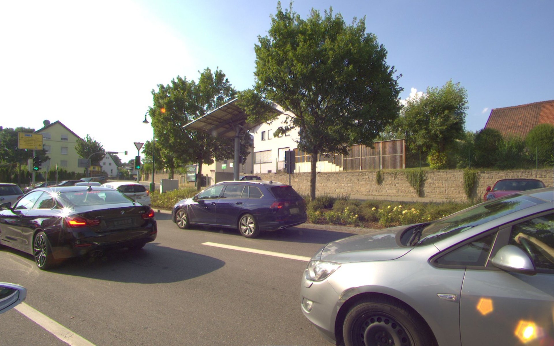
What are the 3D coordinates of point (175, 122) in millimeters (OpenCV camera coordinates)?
(-6039, -3192, 16720)

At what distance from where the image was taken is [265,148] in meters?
42.4

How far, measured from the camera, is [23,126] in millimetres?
44009

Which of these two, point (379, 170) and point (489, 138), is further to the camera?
point (379, 170)

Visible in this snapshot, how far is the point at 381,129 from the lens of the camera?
1020 centimetres

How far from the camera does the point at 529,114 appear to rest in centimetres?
3310

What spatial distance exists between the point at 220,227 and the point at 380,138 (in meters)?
6.69

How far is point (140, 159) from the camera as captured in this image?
24617 mm

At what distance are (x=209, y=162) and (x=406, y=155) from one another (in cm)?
1856

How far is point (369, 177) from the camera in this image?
78.9 ft

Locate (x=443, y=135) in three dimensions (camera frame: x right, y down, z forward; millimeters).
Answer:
(12027, -3012, 20523)

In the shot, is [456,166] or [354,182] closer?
[456,166]

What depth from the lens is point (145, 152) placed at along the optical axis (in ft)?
94.4

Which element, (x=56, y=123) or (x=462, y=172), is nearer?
(x=462, y=172)

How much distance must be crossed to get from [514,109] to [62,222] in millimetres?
46409

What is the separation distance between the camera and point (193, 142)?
65.0 feet

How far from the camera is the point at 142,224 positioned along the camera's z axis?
18.1 feet

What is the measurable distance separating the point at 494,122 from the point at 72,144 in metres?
75.1

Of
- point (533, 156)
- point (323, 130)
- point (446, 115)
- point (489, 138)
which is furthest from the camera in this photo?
point (446, 115)

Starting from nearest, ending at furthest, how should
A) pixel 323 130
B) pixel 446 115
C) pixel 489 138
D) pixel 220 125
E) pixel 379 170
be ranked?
pixel 323 130
pixel 220 125
pixel 489 138
pixel 446 115
pixel 379 170

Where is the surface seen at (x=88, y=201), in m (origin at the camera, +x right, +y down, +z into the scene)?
(-4.22, 0.50, 6.32)

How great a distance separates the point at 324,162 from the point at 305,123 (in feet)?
66.6

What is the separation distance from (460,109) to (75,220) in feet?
79.4
